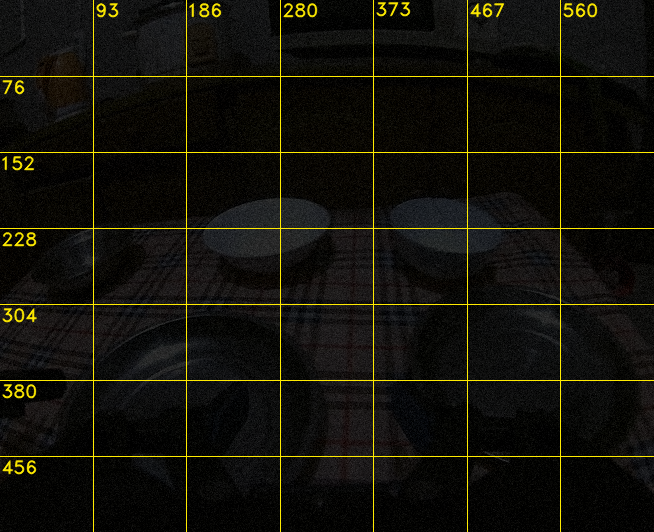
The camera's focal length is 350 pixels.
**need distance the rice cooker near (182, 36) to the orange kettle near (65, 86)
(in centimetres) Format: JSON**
{"result_cm": 39.4}

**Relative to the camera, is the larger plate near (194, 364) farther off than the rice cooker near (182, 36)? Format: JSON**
{"result": false}

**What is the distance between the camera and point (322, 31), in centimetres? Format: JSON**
{"result_cm": 59.7}

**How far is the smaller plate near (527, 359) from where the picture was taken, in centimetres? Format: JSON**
{"result_cm": 27.7}

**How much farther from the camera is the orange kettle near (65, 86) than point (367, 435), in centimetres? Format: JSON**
{"result_cm": 47.8}

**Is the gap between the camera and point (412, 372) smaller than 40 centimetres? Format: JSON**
{"result": true}

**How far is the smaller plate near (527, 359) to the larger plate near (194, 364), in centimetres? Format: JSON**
{"result_cm": 30.1}

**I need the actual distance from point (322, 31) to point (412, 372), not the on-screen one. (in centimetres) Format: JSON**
{"result_cm": 65.3}

